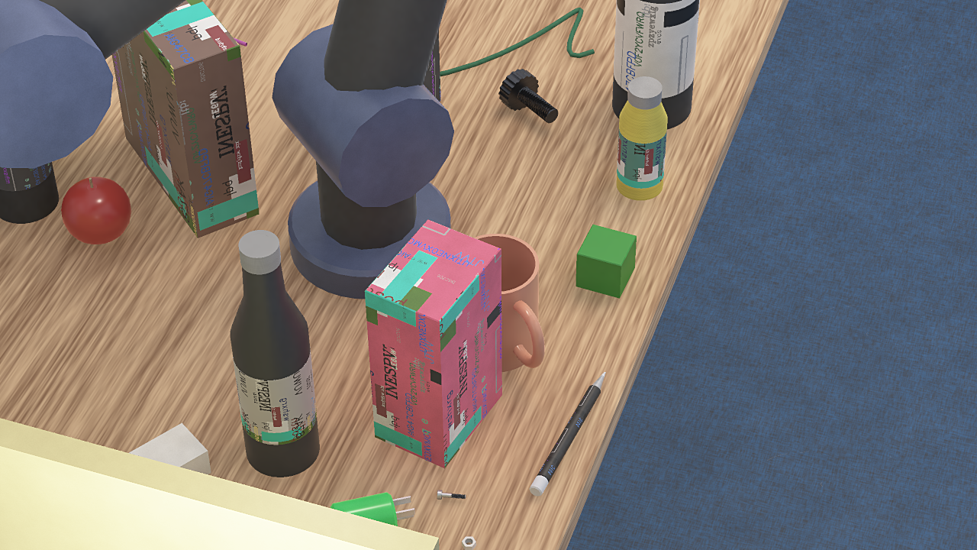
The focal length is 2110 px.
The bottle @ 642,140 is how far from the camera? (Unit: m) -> 1.87 meters.
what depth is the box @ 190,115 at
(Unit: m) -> 1.80 meters.
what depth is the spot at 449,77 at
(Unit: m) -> 2.05 meters.
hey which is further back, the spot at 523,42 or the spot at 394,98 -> The spot at 523,42.
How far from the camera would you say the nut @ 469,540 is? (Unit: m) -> 1.64 meters.
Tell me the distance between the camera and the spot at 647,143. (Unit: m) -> 1.88 meters.
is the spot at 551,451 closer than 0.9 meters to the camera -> No.
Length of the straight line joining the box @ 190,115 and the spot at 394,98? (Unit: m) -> 0.20 meters.
